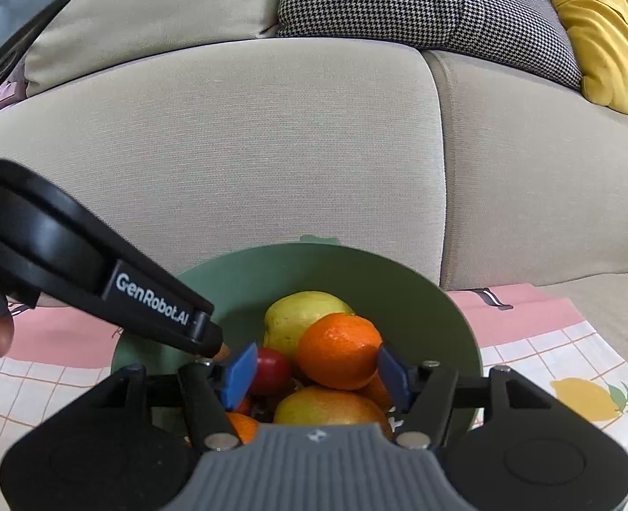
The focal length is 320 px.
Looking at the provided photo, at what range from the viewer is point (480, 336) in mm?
261

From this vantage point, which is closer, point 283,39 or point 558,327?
point 558,327

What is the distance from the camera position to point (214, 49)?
12.76 inches

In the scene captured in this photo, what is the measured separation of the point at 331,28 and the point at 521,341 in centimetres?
42.1

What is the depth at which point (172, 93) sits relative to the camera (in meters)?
0.306

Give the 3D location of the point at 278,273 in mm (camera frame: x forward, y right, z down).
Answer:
(249, -27, 13)

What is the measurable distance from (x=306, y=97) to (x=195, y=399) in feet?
1.041

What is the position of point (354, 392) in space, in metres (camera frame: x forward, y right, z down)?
(0.160, 0.021, 0.071)

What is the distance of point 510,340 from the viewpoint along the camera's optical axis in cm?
25.2

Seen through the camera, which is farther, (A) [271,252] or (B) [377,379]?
(A) [271,252]

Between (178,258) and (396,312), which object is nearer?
(396,312)

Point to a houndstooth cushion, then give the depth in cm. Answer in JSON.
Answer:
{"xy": [410, 10], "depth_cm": 31.8}

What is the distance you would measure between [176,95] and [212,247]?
175mm

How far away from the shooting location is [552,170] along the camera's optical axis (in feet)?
1.122

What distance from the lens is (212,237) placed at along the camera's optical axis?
1.074 ft

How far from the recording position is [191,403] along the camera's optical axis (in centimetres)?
7.0

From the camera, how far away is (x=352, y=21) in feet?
1.112

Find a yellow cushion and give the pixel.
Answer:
(602, 41)

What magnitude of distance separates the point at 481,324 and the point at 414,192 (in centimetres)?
15.4
